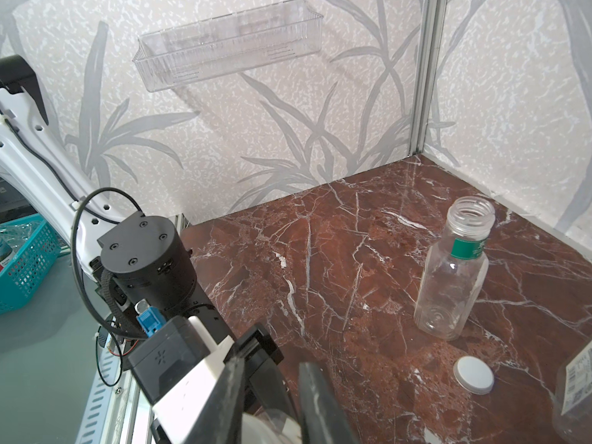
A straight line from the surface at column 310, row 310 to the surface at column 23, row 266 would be 671 mm long.
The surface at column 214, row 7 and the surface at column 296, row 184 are 446 mm apart.
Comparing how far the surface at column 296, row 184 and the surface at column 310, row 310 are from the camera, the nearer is the surface at column 310, row 310.
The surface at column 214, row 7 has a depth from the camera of 524 mm.
